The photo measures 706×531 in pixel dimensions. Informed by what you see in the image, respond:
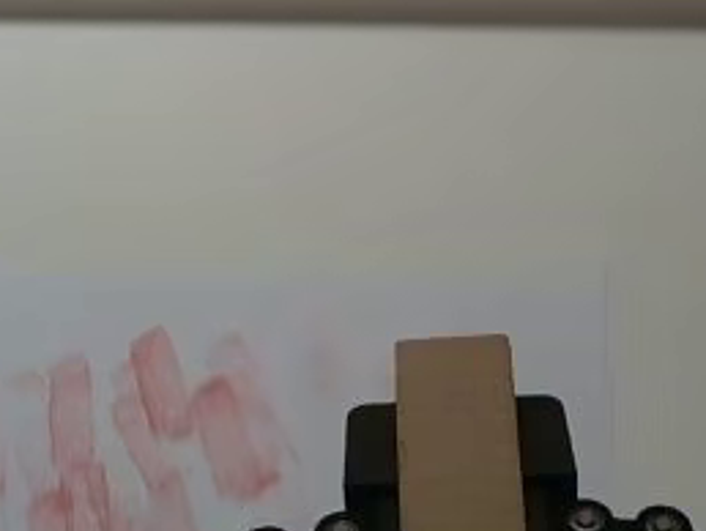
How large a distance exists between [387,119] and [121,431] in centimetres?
13.8

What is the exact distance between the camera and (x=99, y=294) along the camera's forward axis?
13.84 inches

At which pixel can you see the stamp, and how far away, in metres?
[461, 526], 0.155 metres

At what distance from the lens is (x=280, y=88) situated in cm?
39.5

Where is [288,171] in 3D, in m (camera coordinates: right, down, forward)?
(-0.021, -0.033, 0.370)

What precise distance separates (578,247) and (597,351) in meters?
0.04

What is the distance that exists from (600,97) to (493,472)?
0.777ft

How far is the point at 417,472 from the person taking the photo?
0.16m

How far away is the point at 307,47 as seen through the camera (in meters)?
0.41

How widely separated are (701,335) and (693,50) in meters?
0.12

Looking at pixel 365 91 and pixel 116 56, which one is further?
pixel 116 56

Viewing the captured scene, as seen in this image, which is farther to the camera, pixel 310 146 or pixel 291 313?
pixel 310 146

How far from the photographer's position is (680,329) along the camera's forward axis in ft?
1.02

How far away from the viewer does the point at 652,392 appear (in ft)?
0.99

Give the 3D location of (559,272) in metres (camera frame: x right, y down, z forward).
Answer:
(0.064, 0.002, 0.329)

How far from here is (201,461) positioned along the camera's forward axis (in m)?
0.31

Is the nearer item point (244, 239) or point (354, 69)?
point (244, 239)

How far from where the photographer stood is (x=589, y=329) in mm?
316
